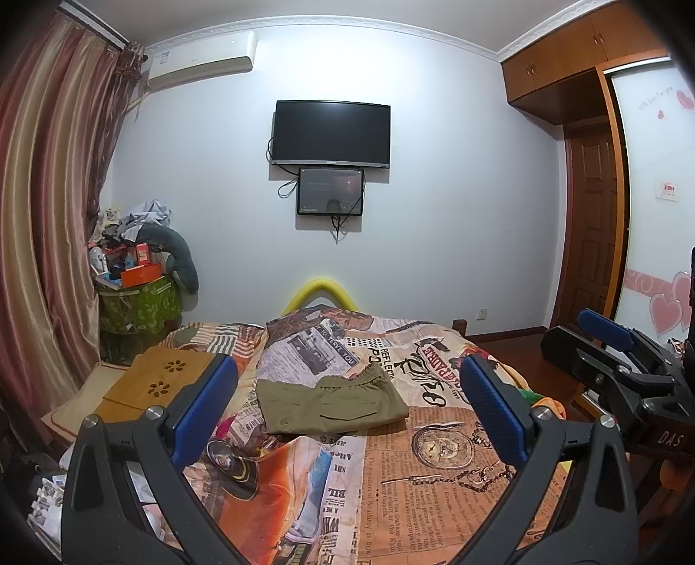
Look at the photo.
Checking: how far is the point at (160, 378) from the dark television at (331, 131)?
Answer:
approximately 153.4 cm
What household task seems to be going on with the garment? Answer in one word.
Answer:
Folding
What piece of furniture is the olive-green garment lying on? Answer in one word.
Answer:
Bed
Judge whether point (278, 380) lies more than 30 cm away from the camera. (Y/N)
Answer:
Y
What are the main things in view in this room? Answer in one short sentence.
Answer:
There is a bed with a printed sheet, an olive-green garment, two wall-mounted screens, an air conditioner, striped curtains, wooden cabinets and black gripper arms with blue pads.
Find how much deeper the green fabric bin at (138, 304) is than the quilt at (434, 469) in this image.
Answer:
approximately 78.6 cm
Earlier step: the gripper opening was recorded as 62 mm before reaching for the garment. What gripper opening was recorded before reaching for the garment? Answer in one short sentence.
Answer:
The gripper opening was recorded as 62 mm.
